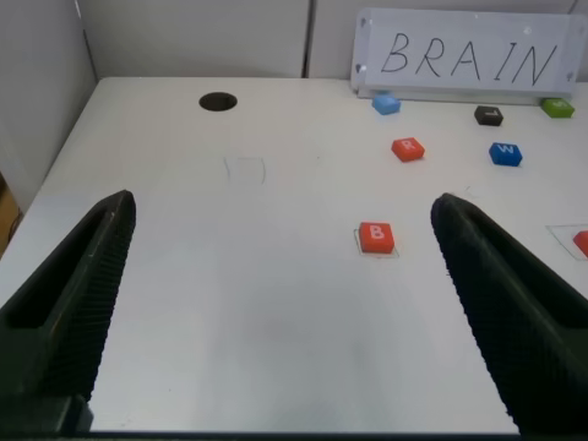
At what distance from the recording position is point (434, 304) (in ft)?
1.235

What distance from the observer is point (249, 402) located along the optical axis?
0.293 meters

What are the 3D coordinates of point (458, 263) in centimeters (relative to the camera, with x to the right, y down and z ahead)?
(4.4, 1.2, 11.1)

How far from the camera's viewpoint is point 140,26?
0.591 metres

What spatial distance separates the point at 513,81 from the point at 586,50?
0.164 meters

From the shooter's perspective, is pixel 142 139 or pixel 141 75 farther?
pixel 141 75

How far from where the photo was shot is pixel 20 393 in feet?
0.193

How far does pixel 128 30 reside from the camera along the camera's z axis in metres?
0.594

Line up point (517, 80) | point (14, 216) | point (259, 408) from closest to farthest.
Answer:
point (259, 408), point (517, 80), point (14, 216)

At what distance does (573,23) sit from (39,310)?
2.615 ft

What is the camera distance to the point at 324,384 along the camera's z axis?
0.311 metres

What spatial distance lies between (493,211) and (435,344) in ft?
0.670

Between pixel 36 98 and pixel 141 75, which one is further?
pixel 141 75

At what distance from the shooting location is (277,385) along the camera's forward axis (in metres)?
0.305

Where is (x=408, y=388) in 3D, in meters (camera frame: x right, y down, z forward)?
(0.087, 0.130, 0.317)

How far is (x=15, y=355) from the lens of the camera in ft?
0.212

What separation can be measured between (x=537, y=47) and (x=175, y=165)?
57.7 cm

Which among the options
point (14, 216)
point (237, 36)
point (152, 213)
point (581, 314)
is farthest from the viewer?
point (14, 216)

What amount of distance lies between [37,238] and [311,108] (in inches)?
16.29

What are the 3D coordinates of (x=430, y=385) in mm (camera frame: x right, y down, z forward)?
(105, 128, 321)

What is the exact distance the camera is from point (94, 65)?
62.6cm

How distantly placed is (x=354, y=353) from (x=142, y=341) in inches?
6.91

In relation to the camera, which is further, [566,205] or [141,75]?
[141,75]
